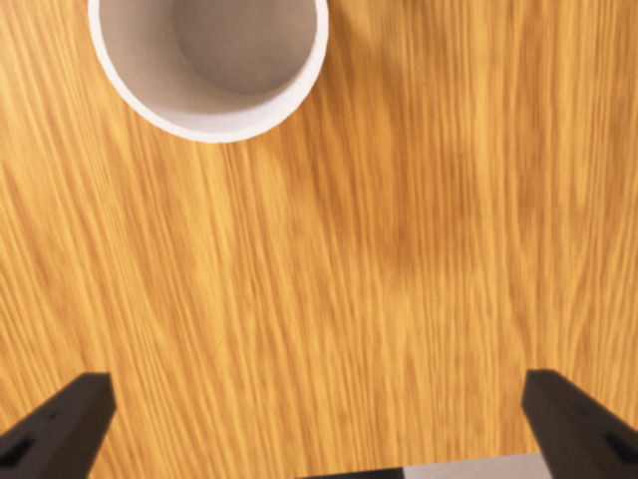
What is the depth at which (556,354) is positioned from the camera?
0.33 metres

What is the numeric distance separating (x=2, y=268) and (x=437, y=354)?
25.2 cm

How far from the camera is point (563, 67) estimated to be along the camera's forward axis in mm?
273

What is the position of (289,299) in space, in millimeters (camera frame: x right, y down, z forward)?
(-17, 34, 319)

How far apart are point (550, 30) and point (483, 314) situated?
0.15m

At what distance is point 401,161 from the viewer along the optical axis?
0.29 meters

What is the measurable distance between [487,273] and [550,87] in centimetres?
10.3

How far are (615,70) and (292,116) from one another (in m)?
0.16

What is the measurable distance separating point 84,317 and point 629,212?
30.8 centimetres

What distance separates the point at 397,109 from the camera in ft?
0.92

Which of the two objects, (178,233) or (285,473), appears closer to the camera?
(178,233)

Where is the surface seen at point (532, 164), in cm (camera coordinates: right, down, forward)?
(11.1, -3.9, 29.1)

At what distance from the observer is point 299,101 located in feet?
0.59

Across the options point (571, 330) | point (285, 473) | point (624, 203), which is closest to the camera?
point (624, 203)

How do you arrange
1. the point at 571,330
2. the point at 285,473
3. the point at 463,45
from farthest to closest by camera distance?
the point at 285,473
the point at 571,330
the point at 463,45

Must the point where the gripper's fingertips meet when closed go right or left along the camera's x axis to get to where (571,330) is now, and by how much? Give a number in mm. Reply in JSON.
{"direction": "right", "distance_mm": 148}

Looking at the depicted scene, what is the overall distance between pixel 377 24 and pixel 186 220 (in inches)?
5.46

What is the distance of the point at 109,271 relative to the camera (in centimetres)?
31.2

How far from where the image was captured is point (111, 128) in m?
0.28

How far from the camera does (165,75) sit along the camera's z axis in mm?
224

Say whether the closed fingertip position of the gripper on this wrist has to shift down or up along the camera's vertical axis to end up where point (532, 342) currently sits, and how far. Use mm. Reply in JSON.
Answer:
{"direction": "down", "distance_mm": 38}

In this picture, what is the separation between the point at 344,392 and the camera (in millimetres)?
343

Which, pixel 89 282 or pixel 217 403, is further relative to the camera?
pixel 217 403

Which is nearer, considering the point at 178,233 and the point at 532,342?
the point at 178,233

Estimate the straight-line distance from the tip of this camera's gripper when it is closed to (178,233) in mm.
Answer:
232

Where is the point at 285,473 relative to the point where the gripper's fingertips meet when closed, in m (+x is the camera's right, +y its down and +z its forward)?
(-0.022, 0.130, 0.281)

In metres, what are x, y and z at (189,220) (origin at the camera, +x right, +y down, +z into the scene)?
(-0.069, -0.010, 0.301)
